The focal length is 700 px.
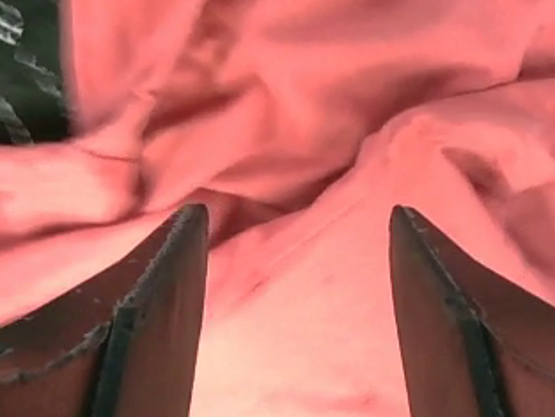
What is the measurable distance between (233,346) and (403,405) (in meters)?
0.075

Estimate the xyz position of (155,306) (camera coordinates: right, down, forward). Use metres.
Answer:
(-0.017, 0.014, 0.101)

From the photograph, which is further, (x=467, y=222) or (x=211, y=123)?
(x=211, y=123)

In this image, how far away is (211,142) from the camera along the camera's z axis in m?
0.264

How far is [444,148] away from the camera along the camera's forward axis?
23.1 cm

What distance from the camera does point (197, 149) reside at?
0.265 meters

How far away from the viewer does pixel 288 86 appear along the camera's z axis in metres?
0.247

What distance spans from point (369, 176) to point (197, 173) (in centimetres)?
6.8

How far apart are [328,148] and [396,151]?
0.031 m

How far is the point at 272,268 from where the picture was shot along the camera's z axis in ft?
0.857

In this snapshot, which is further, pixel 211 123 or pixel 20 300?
pixel 20 300

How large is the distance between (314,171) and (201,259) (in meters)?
0.119

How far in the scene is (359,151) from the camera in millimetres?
246

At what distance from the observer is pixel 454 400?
0.302 feet

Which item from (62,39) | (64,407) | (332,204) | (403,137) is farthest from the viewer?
(62,39)

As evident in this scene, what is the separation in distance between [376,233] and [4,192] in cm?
15.1

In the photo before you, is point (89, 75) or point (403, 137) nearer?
point (403, 137)

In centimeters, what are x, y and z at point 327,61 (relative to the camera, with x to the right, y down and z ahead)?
(1.7, -5.2, 23.9)

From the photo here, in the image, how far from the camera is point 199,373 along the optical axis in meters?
0.281

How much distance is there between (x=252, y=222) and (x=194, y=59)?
0.065 metres

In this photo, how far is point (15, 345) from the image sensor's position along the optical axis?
82 mm

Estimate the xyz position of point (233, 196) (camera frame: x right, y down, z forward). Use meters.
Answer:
(-0.017, -0.005, 0.267)

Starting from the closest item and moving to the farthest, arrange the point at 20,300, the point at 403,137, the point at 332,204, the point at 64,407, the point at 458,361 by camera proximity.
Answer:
the point at 64,407 → the point at 458,361 → the point at 403,137 → the point at 332,204 → the point at 20,300
